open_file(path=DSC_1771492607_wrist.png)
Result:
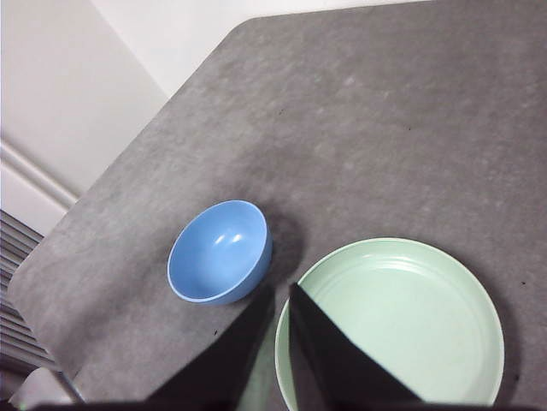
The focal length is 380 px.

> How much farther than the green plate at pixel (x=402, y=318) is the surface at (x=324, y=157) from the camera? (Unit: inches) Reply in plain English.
7.0 in.
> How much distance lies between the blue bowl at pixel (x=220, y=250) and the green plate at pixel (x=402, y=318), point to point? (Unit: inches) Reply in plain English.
Looks like 9.8 in.
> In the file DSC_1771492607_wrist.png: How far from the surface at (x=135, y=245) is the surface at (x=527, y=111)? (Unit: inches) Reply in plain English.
That's roughly 22.3 in.
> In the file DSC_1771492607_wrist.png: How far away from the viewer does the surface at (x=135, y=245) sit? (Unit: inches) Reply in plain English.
Around 24.0 in.
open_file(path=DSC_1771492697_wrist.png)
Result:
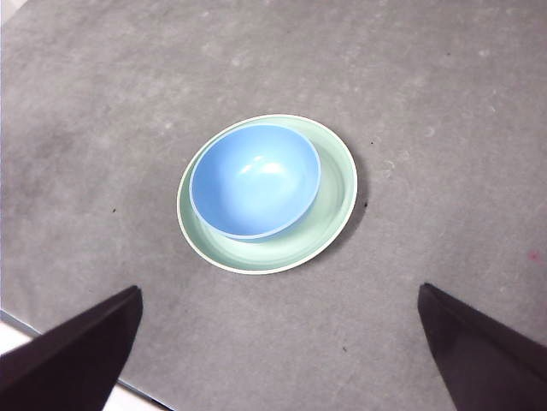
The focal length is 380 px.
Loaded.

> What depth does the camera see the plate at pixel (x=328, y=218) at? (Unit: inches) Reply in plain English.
Around 16.3 in.
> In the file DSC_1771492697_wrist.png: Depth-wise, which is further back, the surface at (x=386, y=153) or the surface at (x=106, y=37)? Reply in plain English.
The surface at (x=106, y=37) is the more distant one.
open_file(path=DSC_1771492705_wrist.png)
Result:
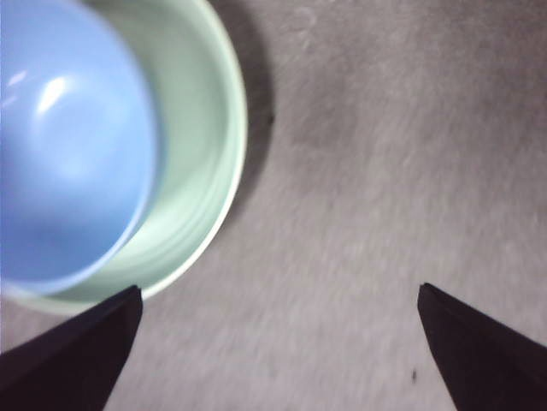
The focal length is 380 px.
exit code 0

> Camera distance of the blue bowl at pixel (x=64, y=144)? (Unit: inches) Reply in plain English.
Close to 9.3 in.
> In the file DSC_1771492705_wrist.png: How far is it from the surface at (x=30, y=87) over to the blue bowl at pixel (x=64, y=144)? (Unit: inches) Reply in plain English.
About 1.6 in apart.
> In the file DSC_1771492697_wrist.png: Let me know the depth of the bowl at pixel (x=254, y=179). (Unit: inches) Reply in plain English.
The camera is 17.9 in from the bowl at pixel (x=254, y=179).
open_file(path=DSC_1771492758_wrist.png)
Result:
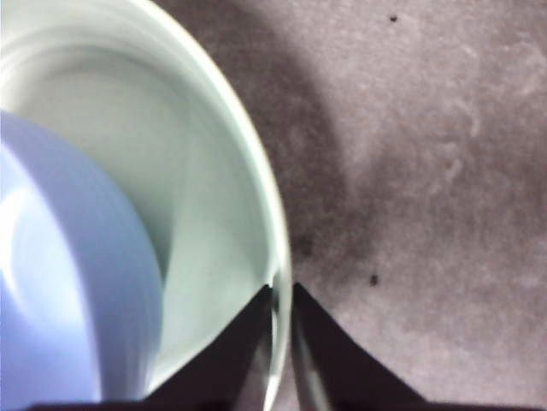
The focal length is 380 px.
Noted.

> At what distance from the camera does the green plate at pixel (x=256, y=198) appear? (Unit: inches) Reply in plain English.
About 4.9 in.
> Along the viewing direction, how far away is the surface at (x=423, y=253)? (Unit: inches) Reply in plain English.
Depth: 4.8 in.
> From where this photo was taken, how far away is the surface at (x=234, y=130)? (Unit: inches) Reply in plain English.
I'd say 4.8 in.
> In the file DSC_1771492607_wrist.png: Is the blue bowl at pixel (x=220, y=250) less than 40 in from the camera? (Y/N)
Y
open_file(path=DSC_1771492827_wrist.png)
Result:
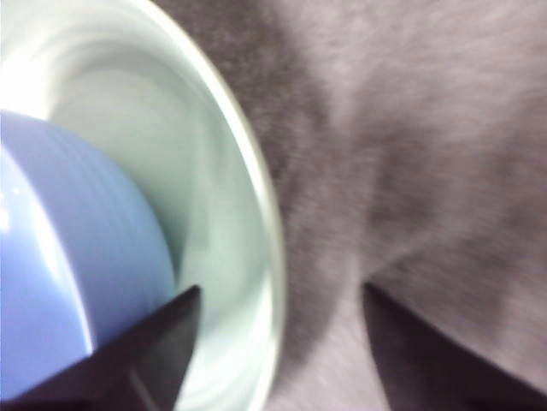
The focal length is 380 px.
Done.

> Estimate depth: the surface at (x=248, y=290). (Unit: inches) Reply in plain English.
About 5.3 in.
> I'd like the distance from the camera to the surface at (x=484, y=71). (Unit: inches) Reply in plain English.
It's about 3.7 in away.
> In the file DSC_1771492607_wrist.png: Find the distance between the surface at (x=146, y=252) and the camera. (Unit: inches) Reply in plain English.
The surface at (x=146, y=252) sits about 23.2 in away.
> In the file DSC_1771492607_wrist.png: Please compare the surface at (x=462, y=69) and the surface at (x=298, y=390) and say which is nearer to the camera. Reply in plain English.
the surface at (x=298, y=390)
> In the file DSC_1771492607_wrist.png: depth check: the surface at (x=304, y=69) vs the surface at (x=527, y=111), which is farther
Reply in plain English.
I'd go with the surface at (x=304, y=69).
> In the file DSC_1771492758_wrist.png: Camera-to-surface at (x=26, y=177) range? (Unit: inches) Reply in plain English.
Close to 3.2 in.
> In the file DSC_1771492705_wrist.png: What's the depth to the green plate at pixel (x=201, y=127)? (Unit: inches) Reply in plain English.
Roughly 9.0 in from the viewpoint.
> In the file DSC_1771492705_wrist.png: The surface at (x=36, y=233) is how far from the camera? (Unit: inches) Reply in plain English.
About 8.6 in.
